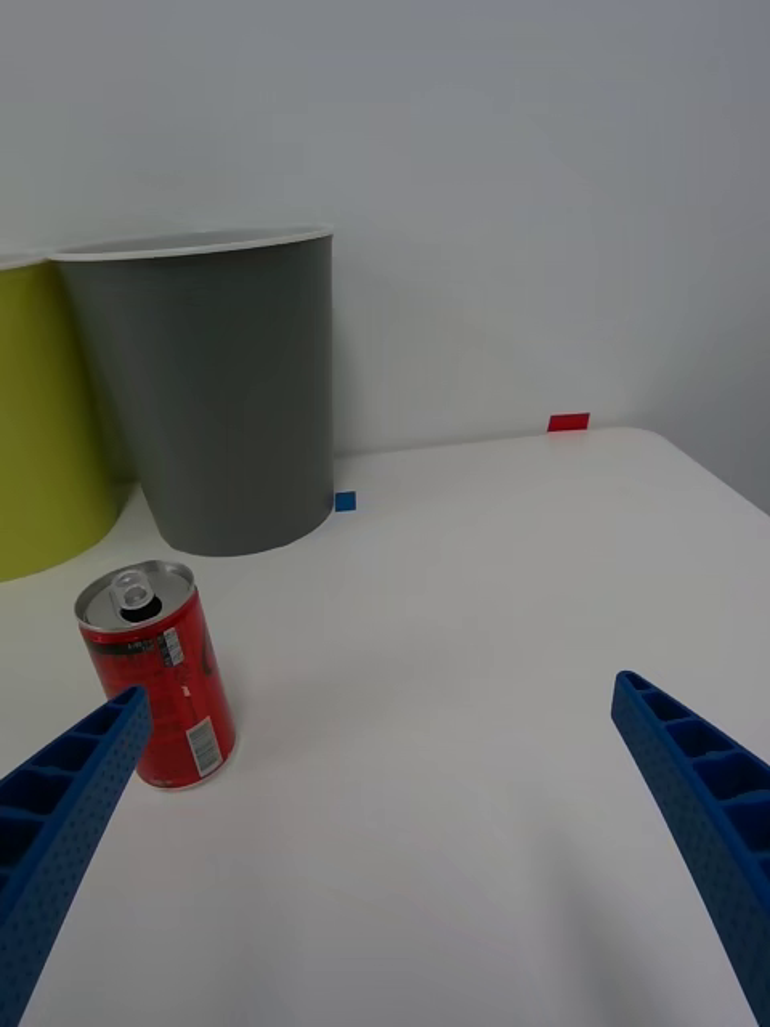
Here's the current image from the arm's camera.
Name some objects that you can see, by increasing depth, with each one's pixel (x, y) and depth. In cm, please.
- red soda can: [143, 623]; 26.2 cm
- gray trash bin: [210, 352]; 41.5 cm
- yellow-green trash bin: [56, 493]; 49.4 cm

